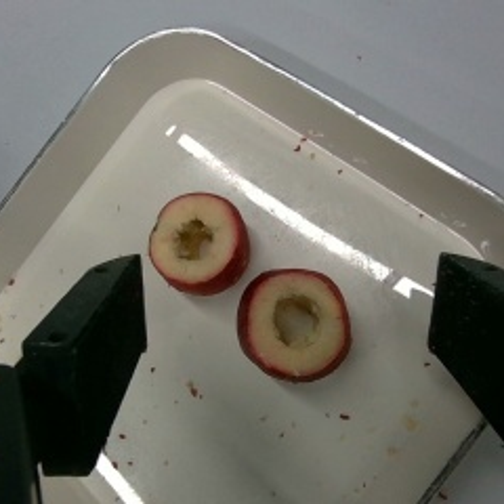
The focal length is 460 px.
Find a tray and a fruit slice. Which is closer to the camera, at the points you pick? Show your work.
Tray: at (194, 120), depth ≈ 15.8 cm
Fruit slice: at (295, 339), depth ≈ 11.7 cm
Depths: 11.7 < 15.8
Closer to the camera: fruit slice
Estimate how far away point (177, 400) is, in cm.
13.9
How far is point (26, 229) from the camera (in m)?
0.16
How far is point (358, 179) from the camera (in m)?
0.14
